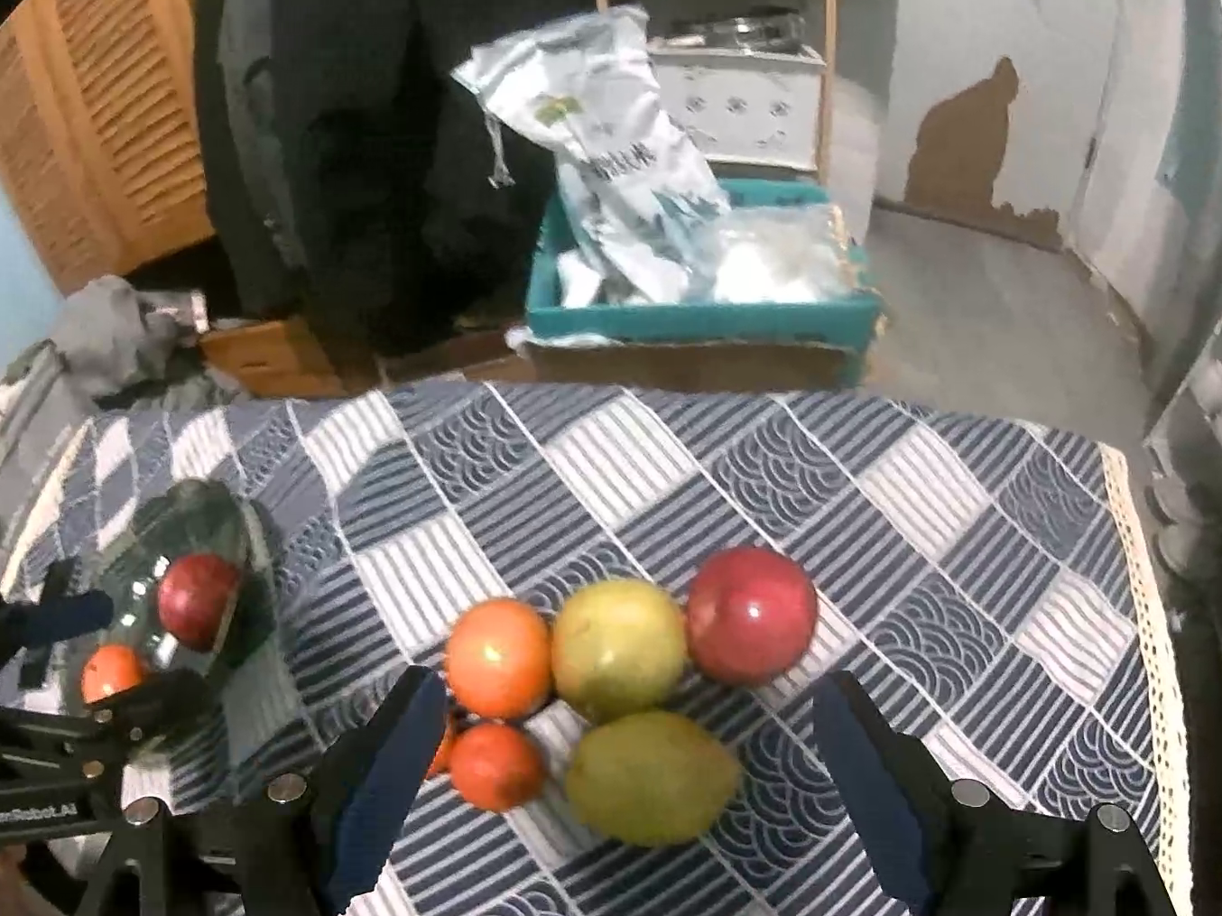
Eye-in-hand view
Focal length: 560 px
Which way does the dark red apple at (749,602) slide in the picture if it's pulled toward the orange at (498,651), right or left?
left

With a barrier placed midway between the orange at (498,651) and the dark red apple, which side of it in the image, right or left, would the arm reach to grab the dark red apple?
right

